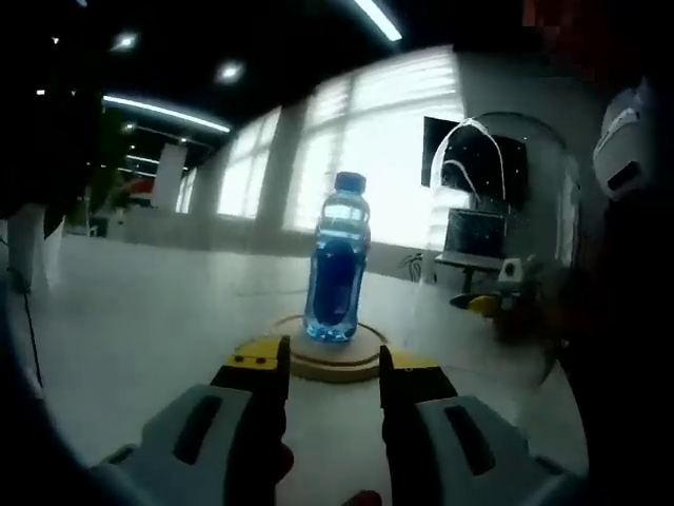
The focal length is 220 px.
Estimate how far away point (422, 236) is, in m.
1.418
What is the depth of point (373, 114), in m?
1.782
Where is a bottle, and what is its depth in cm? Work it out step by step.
Pixel: (342, 229)
Opposite edges: (314, 253), (365, 261)
Size in pixels = sqrt((365 - 314)^2 + (261 - 253)^2) = 52 px
Real size ≈ 6.0 cm
Distance = focal length * real size / size in pixels = 220 * 6.0 / 52 = 25.4 cm
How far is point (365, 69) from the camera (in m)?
1.900
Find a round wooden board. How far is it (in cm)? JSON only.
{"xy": [331, 363], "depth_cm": 20.6}
